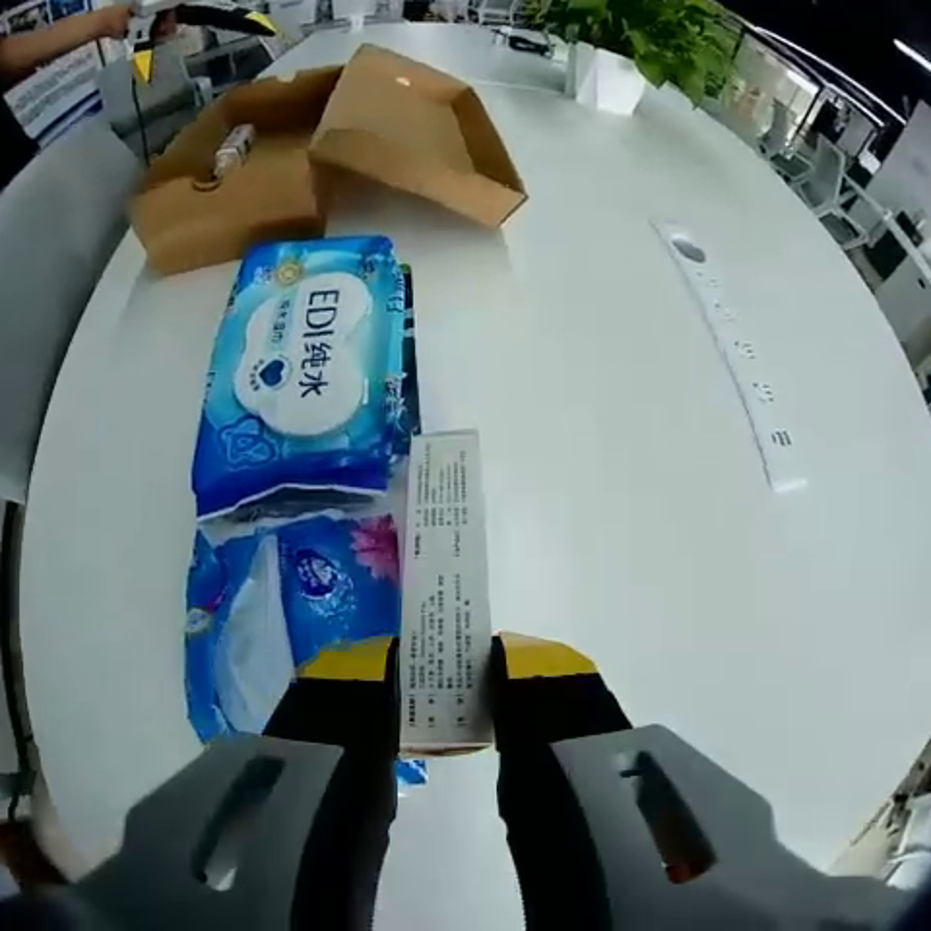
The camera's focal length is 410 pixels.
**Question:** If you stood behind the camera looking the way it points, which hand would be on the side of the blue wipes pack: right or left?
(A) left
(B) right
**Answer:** (A) left

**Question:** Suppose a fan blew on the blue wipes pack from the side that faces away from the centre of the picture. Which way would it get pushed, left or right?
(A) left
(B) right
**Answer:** (B) right

